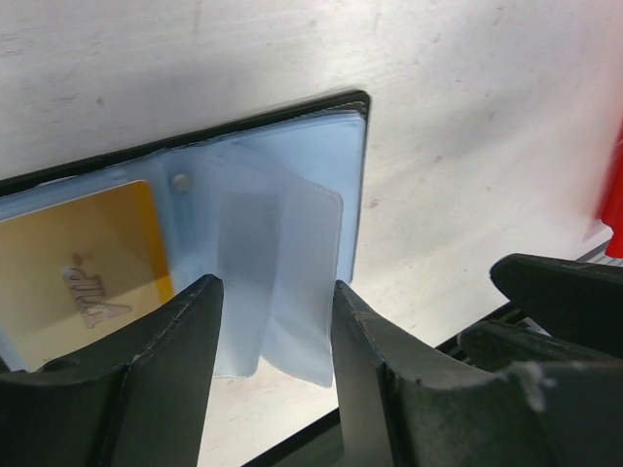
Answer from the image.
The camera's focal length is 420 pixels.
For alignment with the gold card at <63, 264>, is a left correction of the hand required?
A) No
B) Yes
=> B
